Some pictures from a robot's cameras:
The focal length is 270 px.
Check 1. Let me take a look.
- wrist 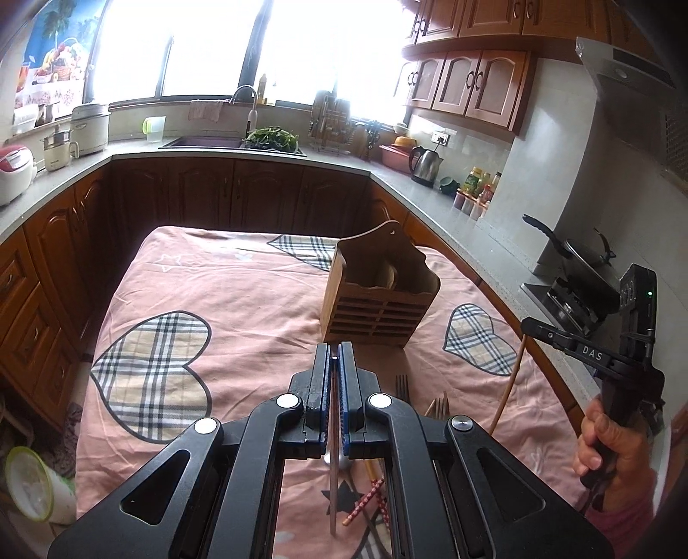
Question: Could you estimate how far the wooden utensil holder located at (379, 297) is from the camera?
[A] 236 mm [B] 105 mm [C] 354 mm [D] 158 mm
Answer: C

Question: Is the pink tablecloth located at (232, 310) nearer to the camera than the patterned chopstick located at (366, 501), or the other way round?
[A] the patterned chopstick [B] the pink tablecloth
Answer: A

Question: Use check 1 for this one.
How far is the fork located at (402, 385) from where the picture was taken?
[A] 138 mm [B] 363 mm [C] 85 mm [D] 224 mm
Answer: B

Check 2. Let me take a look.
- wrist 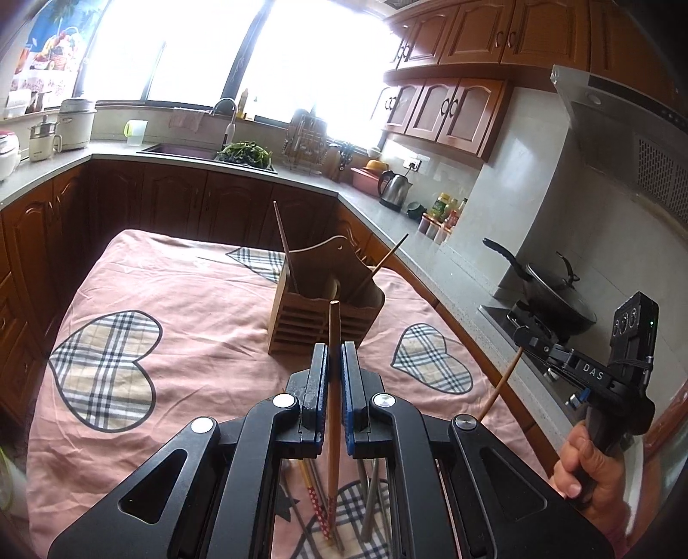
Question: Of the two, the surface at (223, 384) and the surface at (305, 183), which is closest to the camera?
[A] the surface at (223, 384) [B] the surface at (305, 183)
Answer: A

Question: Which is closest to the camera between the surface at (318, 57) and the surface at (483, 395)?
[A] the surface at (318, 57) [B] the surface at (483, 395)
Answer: B

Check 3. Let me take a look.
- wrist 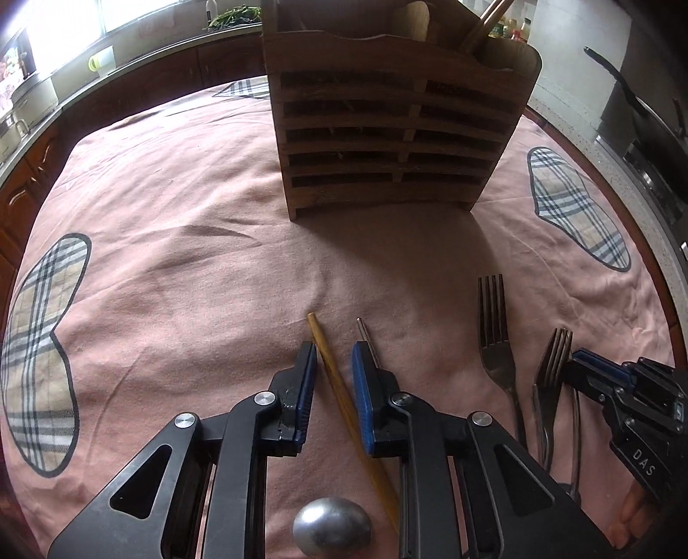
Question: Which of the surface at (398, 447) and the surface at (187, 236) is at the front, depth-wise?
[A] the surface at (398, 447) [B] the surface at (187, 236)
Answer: A

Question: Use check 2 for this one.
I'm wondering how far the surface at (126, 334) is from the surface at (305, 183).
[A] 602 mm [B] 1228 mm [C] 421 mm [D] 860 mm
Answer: B

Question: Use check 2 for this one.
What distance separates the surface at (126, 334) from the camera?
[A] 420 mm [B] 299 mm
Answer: B

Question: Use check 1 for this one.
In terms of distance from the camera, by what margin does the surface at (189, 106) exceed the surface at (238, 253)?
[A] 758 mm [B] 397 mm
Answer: A

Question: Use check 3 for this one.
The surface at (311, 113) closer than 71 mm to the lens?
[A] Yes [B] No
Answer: B

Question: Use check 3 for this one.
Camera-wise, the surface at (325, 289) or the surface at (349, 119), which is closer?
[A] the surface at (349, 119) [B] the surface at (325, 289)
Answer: A

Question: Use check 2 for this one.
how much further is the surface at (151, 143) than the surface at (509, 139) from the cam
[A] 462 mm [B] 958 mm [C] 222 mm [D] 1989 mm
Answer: A

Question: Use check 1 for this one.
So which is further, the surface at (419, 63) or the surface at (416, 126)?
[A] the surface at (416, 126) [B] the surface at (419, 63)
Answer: A

